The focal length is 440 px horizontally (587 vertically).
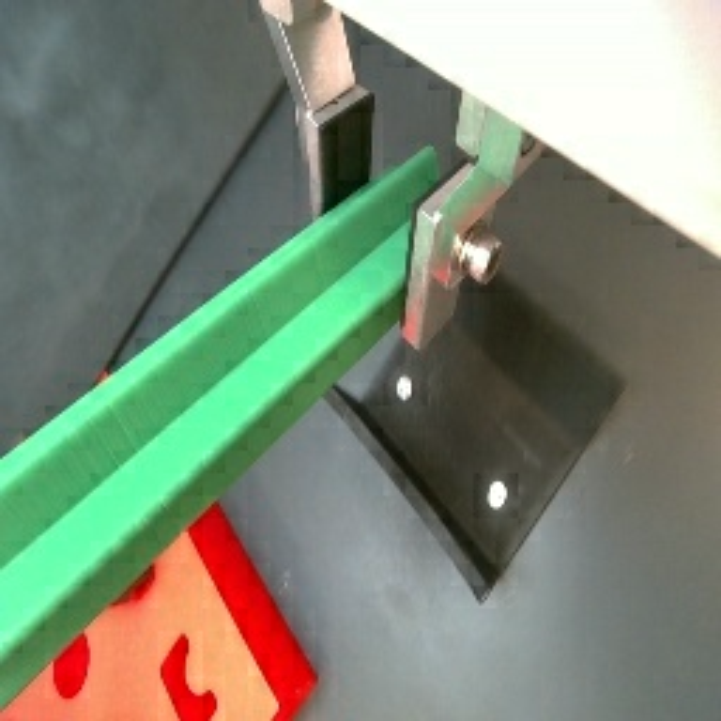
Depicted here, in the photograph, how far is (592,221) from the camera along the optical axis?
276 mm

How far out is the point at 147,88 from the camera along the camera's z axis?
0.361 metres

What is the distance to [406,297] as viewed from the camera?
0.131 meters

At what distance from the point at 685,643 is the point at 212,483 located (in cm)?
24.7

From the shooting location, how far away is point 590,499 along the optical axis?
248mm

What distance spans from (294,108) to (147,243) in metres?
0.158

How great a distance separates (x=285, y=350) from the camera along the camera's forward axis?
0.121m

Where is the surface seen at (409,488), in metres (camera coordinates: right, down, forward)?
(0.030, 0.049, 0.231)

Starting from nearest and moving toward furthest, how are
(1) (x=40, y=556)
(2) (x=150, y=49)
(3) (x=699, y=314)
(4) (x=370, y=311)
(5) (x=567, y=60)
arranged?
(5) (x=567, y=60), (1) (x=40, y=556), (4) (x=370, y=311), (3) (x=699, y=314), (2) (x=150, y=49)

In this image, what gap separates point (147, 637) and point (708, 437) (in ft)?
1.120

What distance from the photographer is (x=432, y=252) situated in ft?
0.379

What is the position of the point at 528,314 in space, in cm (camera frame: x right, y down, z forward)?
(10.6, -2.3, 26.6)

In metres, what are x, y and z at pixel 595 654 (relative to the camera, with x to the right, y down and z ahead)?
(0.130, 0.117, 0.233)

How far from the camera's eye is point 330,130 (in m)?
0.137

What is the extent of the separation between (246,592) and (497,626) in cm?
15.8

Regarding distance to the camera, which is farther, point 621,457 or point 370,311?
point 621,457

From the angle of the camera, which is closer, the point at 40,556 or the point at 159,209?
the point at 40,556

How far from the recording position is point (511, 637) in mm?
249

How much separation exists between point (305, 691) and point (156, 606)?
10.4cm

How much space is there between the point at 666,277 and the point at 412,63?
21.7 centimetres

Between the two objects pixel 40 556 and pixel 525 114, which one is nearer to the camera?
pixel 525 114

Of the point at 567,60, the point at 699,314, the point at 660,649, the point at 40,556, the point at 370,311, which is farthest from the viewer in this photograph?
the point at 699,314

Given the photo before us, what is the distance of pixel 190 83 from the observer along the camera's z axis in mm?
368
